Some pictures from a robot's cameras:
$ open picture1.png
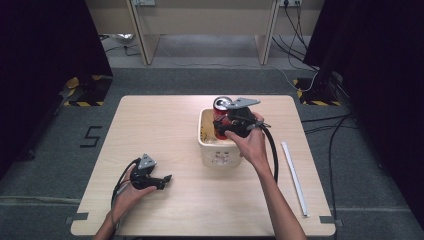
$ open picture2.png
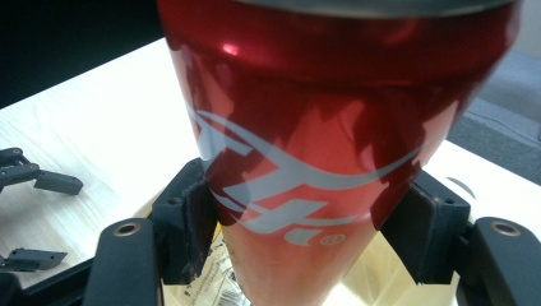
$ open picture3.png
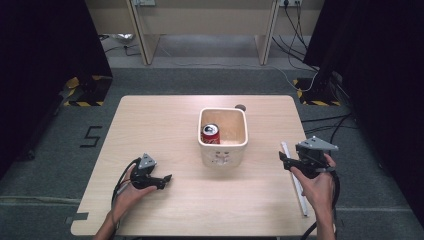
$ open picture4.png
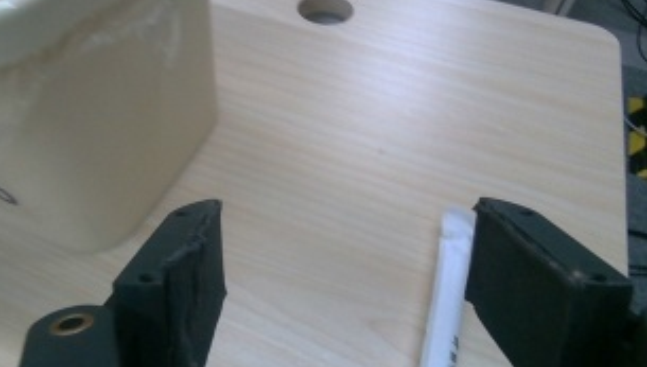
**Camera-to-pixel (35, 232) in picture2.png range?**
about 28.3 cm

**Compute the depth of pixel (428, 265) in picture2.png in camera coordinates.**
about 7.3 cm

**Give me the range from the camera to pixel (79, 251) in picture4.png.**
about 24.5 cm

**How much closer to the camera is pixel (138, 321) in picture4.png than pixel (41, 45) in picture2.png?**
65.6 cm

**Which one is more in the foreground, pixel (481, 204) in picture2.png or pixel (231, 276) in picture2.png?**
pixel (231, 276) in picture2.png

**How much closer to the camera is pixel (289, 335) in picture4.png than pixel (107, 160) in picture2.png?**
11.3 cm

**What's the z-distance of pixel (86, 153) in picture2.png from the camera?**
about 34.8 cm

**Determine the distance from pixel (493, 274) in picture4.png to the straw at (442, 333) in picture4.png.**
about 15.0 cm

